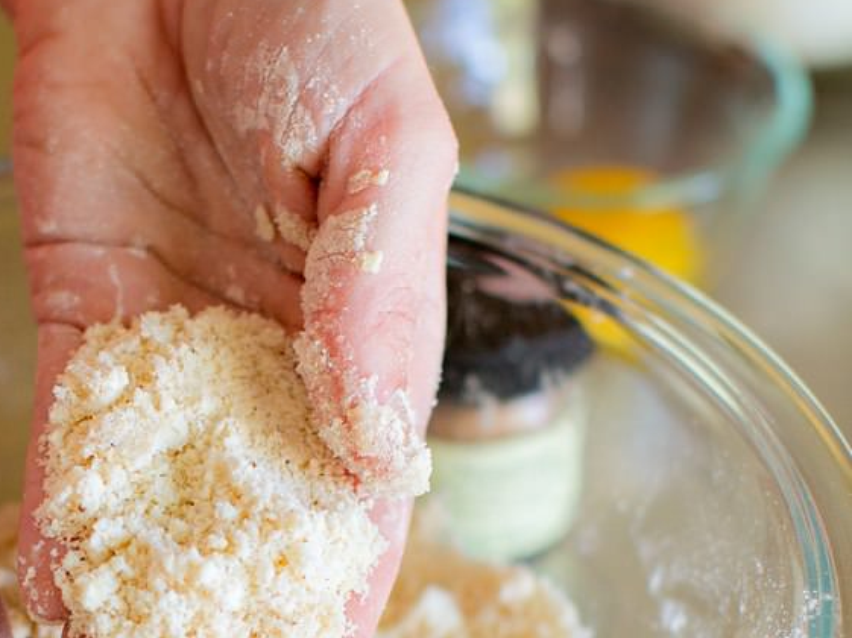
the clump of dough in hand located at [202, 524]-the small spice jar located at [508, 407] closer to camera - the clump of dough in hand
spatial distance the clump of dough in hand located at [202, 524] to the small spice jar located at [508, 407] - 0.13 meters
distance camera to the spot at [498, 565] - 0.68 meters
